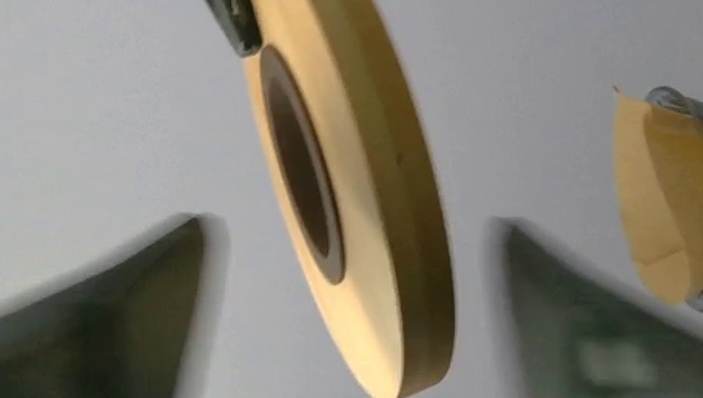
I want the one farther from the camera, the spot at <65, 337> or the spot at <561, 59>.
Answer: spot at <561, 59>
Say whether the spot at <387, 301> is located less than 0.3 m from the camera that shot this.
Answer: Yes
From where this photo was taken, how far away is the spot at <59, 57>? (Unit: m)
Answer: 0.768
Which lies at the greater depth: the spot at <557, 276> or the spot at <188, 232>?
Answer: spot at <188, 232>
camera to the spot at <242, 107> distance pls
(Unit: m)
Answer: 0.708
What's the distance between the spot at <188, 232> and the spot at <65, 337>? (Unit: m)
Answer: 0.048
